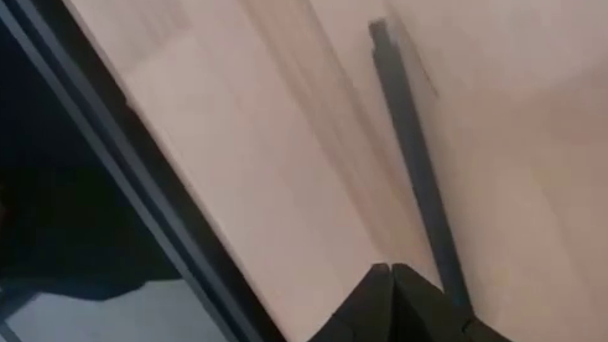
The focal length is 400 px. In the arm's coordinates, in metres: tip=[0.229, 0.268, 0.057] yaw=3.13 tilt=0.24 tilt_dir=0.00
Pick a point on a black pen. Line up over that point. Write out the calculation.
Black pen: pixel (414, 156)
Spot straight below the gripper: (415, 201)
Error right in the image ≈ -0.001 m
Error up in the image ≈ 0.019 m
Image right, in the arm's axes = (cos(yaw), sin(yaw)) = (cos(3.13), sin(3.13)) = (-1.000, 0.012)
Image up, in the arm's axes = (-sin(yaw), cos(yaw)) = (-0.012, -1.000)
Move = error right × image right + error up × image up = -0.001 × (-1.000, 0.012) + 0.019 × (-0.012, -1.000) = (0.001, -0.019) m
New position = tip + move = (0.229, 0.268) + (0.001, -0.019) = (0.230, 0.249) m
Distance to move = √(0.001² + (-0.019)²) = 0.019 m
Lined up already (within 0.02 m)? 0.019 < 0.02, so yes
